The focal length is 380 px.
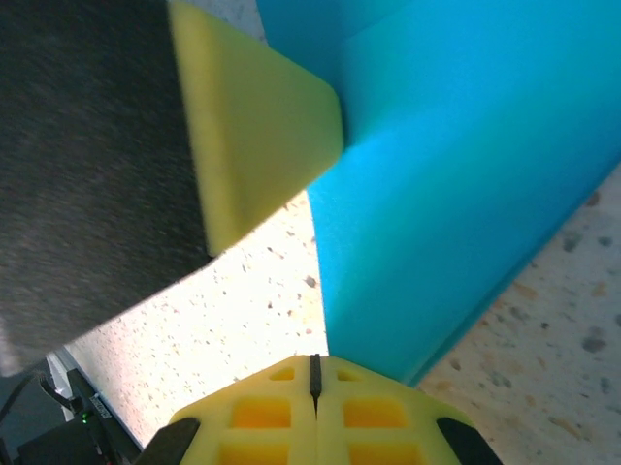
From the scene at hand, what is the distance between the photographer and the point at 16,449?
32.6cm

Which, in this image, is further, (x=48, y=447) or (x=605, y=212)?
(x=48, y=447)

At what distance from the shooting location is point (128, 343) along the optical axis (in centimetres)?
24.8

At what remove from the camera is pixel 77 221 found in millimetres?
49

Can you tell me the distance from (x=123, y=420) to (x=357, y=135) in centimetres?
35.0

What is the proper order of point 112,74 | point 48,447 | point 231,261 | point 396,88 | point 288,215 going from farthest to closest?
point 48,447, point 231,261, point 288,215, point 396,88, point 112,74

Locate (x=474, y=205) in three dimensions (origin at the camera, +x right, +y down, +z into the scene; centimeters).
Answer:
(2.8, -0.5, 6.5)

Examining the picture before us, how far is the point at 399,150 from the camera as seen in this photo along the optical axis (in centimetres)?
7.2

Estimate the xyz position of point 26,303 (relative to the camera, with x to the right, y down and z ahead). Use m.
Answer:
(-0.038, 0.009, 0.050)

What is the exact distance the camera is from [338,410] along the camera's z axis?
0.07 metres

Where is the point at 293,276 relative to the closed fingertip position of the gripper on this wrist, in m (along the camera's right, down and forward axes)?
(-0.007, -0.023, 0.015)

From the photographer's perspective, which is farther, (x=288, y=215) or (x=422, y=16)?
(x=288, y=215)

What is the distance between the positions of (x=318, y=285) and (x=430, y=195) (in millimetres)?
42

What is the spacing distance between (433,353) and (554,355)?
0.02 meters

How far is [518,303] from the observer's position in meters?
0.07

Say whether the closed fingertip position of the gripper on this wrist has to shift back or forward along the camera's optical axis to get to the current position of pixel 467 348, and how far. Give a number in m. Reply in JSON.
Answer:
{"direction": "back", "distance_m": 0.018}

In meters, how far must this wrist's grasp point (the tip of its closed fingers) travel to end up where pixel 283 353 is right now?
0.03

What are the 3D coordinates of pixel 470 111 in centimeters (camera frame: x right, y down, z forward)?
(2.6, -2.0, 6.2)

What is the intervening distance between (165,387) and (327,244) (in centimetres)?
17.4

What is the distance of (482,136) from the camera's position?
0.06m

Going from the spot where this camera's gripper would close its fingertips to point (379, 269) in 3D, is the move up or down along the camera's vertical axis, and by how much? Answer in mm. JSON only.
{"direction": "up", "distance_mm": 27}

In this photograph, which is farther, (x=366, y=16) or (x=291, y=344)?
(x=291, y=344)

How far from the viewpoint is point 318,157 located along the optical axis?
0.07 meters

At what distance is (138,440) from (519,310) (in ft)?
1.10

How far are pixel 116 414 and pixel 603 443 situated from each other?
1.246 feet

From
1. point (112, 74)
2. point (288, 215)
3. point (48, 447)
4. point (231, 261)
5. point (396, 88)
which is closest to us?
point (112, 74)

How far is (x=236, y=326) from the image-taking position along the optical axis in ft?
0.46
